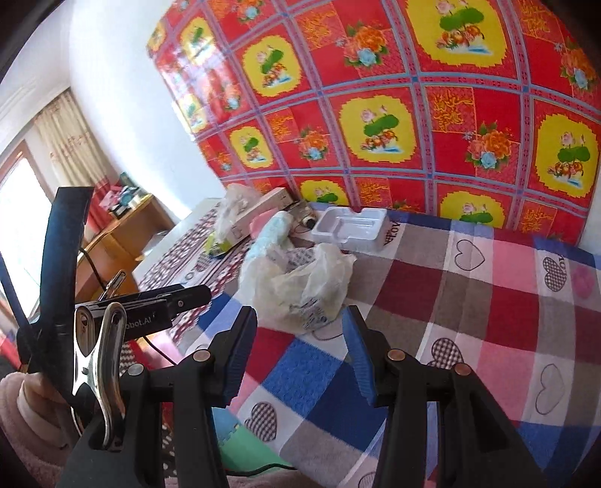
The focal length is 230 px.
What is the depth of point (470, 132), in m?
0.21
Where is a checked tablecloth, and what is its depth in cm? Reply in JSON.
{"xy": [470, 300], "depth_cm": 21.7}
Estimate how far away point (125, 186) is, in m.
1.45
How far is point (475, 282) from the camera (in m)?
0.23
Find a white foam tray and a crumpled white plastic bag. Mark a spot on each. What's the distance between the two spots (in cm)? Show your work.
White foam tray: pixel (349, 225), depth ≈ 39.4 cm
Crumpled white plastic bag: pixel (301, 285), depth ≈ 30.1 cm
Difference across the image ≈ 12.3 cm
Depth difference = 39.4 - 30.1 = 9.3 cm
Total distance = √(difference across the image² + depth difference²) = √(12.3² + 9.3²) = 15.4 cm
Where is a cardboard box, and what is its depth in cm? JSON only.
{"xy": [259, 212], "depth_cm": 48.7}
